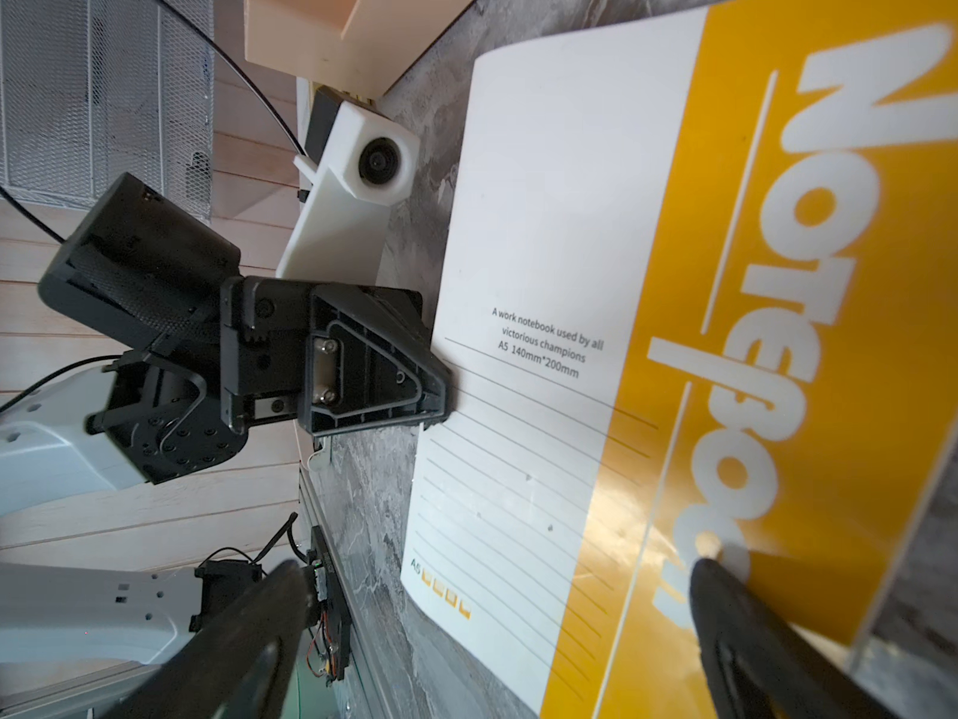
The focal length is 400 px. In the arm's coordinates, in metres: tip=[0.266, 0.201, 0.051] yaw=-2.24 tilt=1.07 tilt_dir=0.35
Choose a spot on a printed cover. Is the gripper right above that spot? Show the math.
Printed cover: at (572, 249)
Going straight down, the gripper lands at: (625, 542)
Gap right in the image ≈ -0.016 m
Gap up in the image ≈ 0.083 m
Image right, in the arm's axes = (cos(yaw), sin(yaw)) = (cos(-2.24), sin(-2.24)) = (-0.620, -0.784)
Image up, in the arm's axes = (-sin(yaw), cos(yaw)) = (0.784, -0.620)
Move = gap right × image right + gap up × image up = -0.016 × (-0.620, -0.784) + 0.083 × (0.784, -0.620) = (0.075, -0.039) m
Target = tip + move = (0.266, 0.201) + (0.075, -0.039) = (0.341, 0.162) m
Distance to move = √(0.075² + (-0.039)²) = 0.085 m
Lined up (within 0.02 m)? 0.085 ≥ 0.02, so no
